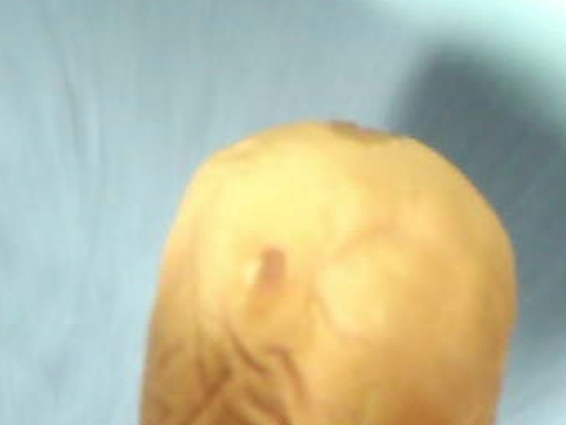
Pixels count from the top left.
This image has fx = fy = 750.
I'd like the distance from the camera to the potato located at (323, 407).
Looks like 0.084 m.
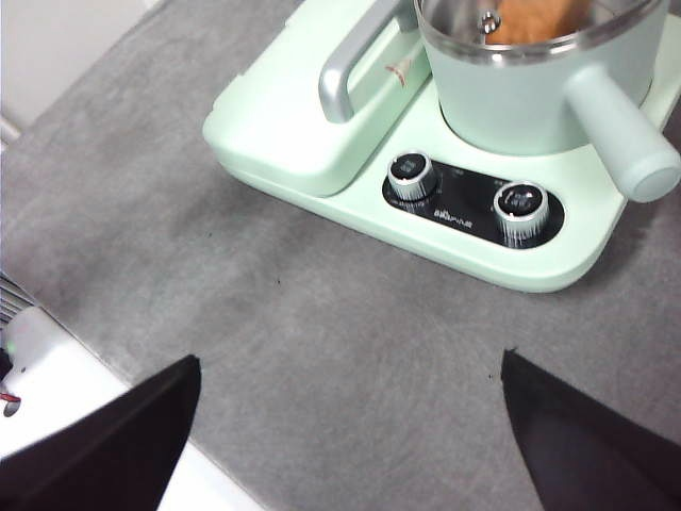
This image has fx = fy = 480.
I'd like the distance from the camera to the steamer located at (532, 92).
Looks like 0.299 m.
